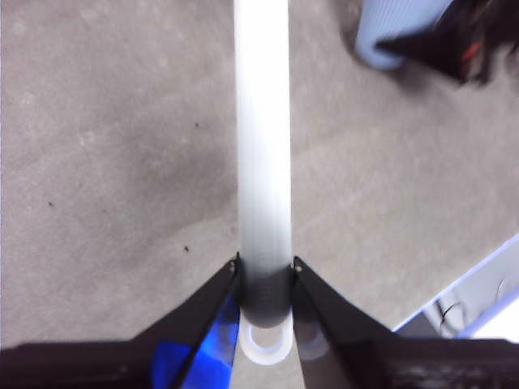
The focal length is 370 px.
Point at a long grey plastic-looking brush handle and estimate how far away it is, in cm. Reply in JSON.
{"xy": [261, 146], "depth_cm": 11.3}
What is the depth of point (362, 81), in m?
0.390
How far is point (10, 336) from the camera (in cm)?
28.6
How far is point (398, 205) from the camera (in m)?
0.349
